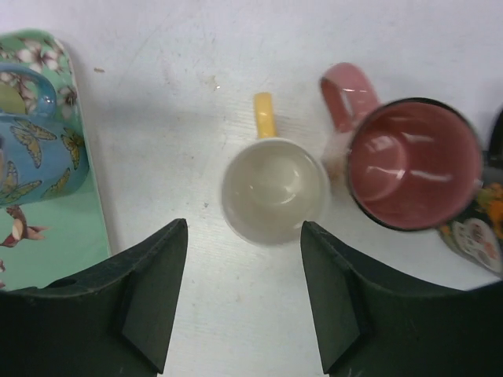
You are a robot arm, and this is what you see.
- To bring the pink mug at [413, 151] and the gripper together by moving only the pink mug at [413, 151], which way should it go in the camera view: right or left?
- left
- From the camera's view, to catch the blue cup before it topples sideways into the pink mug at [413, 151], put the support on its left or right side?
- right
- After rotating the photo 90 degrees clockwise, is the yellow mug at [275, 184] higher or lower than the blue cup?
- lower
